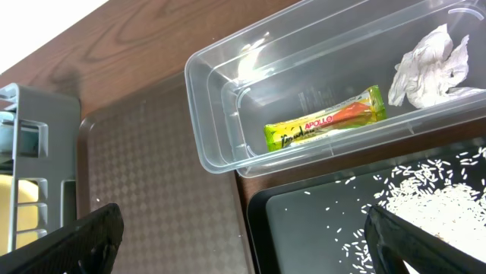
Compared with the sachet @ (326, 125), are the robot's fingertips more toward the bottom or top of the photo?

bottom

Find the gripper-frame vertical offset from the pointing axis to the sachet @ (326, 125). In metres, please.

down: 0.035

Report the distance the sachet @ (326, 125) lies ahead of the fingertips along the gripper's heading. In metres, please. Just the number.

0.192

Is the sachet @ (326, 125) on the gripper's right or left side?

right

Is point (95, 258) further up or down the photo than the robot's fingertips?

down

